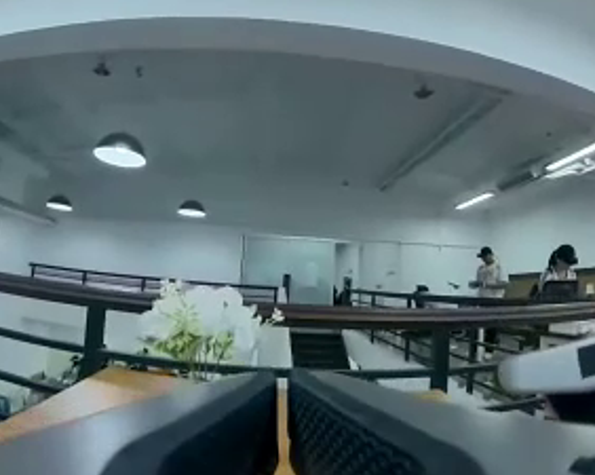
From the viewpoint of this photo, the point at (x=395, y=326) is one thousand ninety-one millimetres away.
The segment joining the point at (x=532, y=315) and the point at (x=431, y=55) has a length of one thousand two hundred forty-five millimetres.
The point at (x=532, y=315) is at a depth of one thousand one hundred sixty-four millimetres.
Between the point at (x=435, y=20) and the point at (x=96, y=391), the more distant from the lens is the point at (x=435, y=20).
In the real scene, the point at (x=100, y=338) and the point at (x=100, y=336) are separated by eight millimetres, point to point.
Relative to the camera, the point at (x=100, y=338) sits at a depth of one thousand nineteen millimetres.
